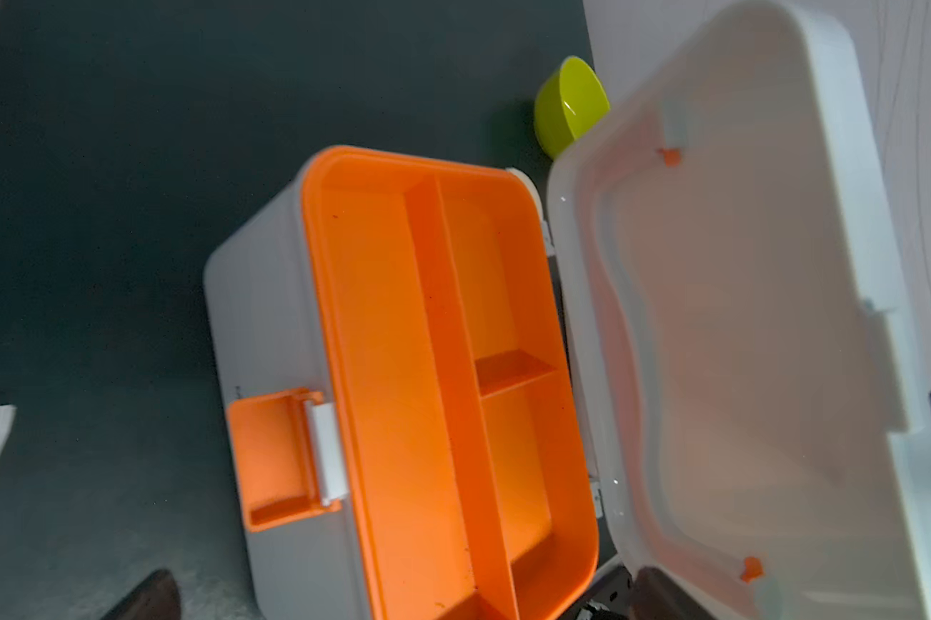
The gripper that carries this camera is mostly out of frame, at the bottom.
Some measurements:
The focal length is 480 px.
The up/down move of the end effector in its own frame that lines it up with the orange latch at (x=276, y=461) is 1.2 inches down.
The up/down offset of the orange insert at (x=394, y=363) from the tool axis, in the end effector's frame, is 0.9 inches down.
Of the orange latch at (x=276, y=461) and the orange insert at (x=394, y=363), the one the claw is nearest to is the orange latch.
